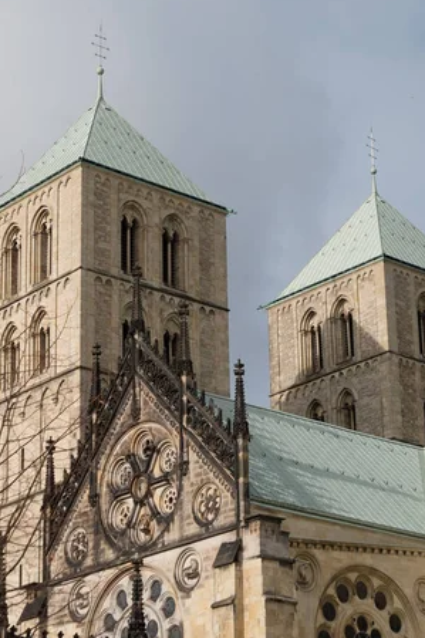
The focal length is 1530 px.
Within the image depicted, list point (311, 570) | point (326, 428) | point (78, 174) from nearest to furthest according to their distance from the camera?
point (311, 570) → point (326, 428) → point (78, 174)

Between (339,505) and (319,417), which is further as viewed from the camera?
(319,417)

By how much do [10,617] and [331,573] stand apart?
14.9 meters

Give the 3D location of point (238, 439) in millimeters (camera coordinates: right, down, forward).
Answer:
(767, 3621, 45760)

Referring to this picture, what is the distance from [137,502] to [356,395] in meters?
31.4

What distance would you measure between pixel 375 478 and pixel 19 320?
30.9 m

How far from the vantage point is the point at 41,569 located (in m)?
52.5

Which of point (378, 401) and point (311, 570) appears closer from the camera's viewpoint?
point (311, 570)

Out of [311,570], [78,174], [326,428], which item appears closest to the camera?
[311,570]

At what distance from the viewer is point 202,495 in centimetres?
4674

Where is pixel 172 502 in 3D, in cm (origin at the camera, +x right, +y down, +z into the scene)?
(-125, 574, 4785)

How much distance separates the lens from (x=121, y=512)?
1972 inches

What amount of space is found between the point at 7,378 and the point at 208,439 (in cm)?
3213

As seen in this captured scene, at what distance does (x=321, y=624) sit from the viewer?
45883 mm

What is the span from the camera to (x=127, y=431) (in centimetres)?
5088

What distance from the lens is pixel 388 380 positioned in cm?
7823

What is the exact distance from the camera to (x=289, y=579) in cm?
4397

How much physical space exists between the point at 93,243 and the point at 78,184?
10.5 feet

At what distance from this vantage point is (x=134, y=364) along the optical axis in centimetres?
5136

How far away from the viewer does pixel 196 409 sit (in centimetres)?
4794

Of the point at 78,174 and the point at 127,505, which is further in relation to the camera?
the point at 78,174

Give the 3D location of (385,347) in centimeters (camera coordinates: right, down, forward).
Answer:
(896, 147, 7880)

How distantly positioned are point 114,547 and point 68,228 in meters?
30.7
